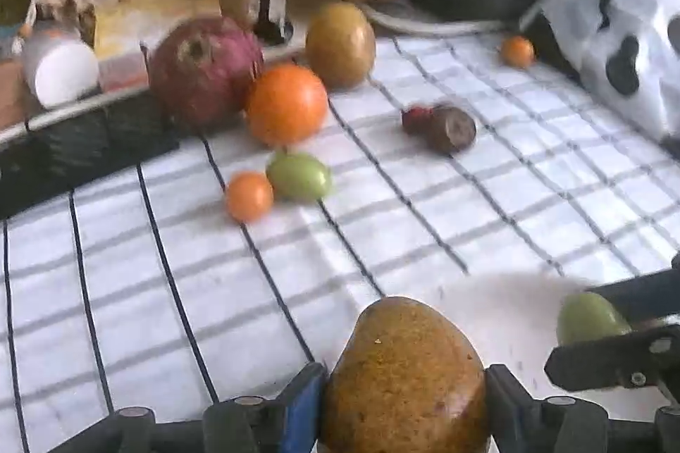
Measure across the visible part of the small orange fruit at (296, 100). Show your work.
True span ≈ 5.0 cm
Edges: (246, 117), (325, 91)
Apparent span = √((325 - 246)² + (117 - 91)²) = 83 px
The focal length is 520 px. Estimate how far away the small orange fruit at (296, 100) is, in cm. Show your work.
Depth = focal length · true span / apparent span = 520 · 5.0 / 83 = 31.3 cm
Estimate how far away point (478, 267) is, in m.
0.27
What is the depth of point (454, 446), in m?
0.12
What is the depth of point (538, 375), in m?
0.22
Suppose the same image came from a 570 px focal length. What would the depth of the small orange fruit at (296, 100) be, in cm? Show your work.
Depth = focal length · true span / apparent span = 570 · 5.0 / 83 = 34.3 cm
